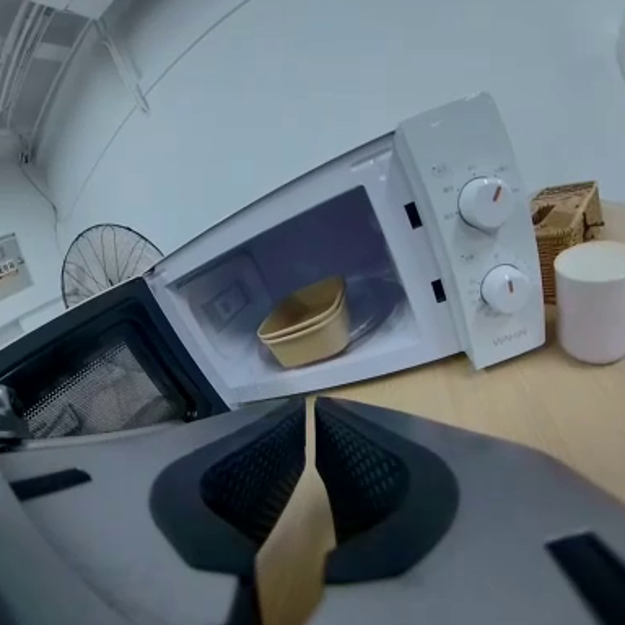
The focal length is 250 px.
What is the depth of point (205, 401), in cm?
32.2
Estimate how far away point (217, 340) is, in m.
0.403
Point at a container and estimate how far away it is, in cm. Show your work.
Pixel: (303, 324)
Endpoints: (262, 344), (347, 310)
Size in the image = √((347 - 262)² + (344 - 310)²) = 92 px
Physical size ≈ 11.7 cm
Distance = focal length · physical size / size in the image = 250 · 11.7 / 92 = 31.8 cm
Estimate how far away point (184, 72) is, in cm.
103.1
